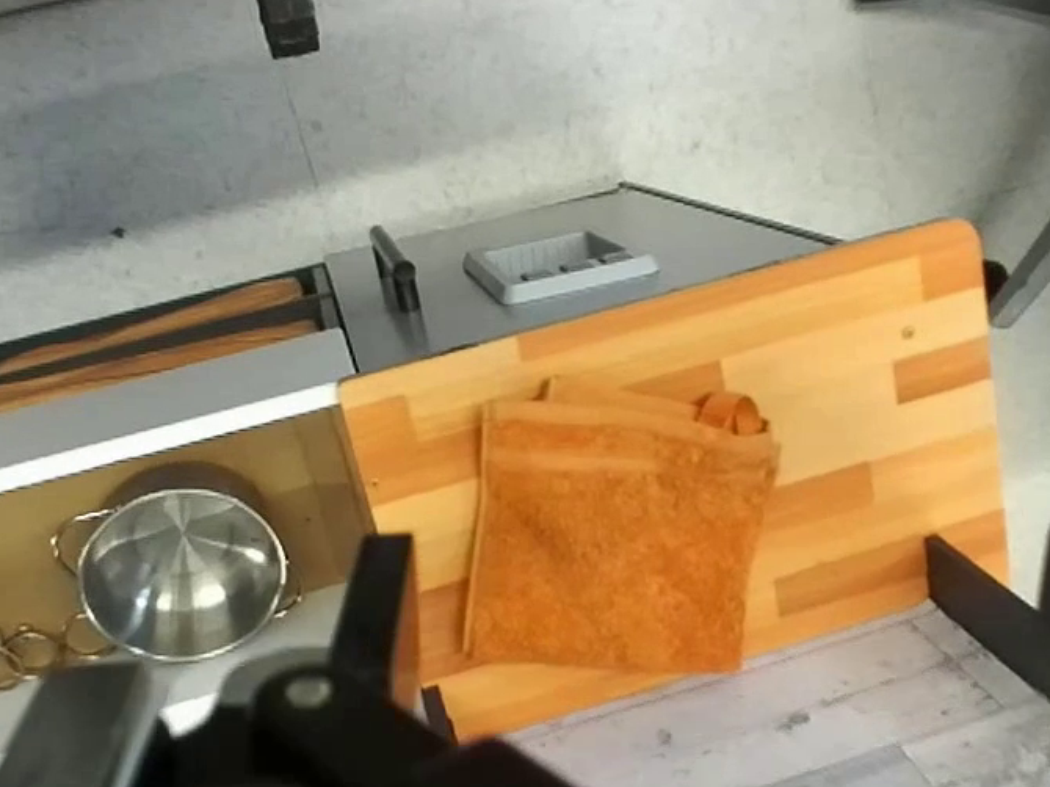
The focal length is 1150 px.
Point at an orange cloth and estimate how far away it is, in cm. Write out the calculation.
Position in the image: (626, 489)
Endpoints: (478, 516), (758, 542)
Apparent size = sqrt((758 - 478)^2 + (542 - 516)^2) = 281 px
Actual size ≈ 17.4 cm
Depth = focal length * actual size / apparent size = 1150 * 17.4 / 281 = 71.2 cm
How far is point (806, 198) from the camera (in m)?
1.285
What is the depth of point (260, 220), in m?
1.170
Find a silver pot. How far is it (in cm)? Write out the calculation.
Position in the image: (179, 568)
Endpoints: (87, 614), (263, 519)
Apparent size = sqrt((263 - 87)^2 + (614 - 519)^2) = 200 px
Actual size ≈ 11.6 cm
Depth = focal length * actual size / apparent size = 1150 * 11.6 / 200 = 66.7 cm
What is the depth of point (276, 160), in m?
1.157
